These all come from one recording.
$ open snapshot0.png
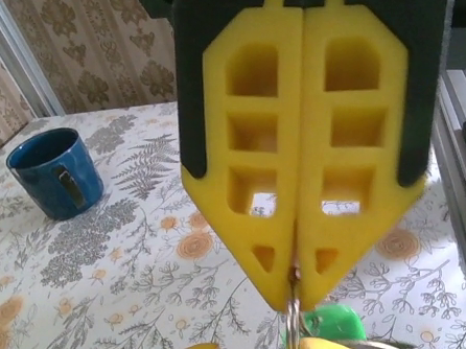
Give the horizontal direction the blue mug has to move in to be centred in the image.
Right.
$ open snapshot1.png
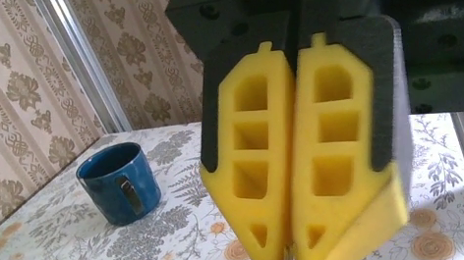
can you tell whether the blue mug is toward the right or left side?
Left.
